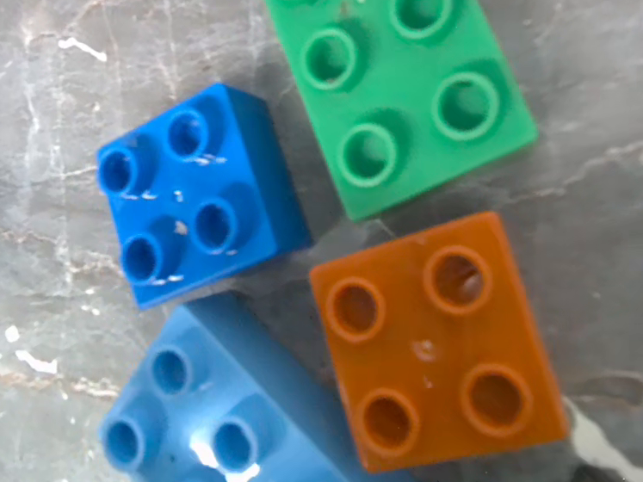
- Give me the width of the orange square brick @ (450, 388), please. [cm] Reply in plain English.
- The true width of the orange square brick @ (450, 388) is 3.1 cm.
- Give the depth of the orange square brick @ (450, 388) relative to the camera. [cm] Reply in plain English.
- The orange square brick @ (450, 388) is at a depth of 8.7 cm.
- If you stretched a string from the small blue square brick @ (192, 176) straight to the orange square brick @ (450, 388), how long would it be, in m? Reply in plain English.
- A string stretched from the small blue square brick @ (192, 176) to the orange square brick @ (450, 388) would measure 0.057 m.
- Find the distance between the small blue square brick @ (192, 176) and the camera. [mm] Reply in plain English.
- The small blue square brick @ (192, 176) has a depth from the camera of 110 mm.
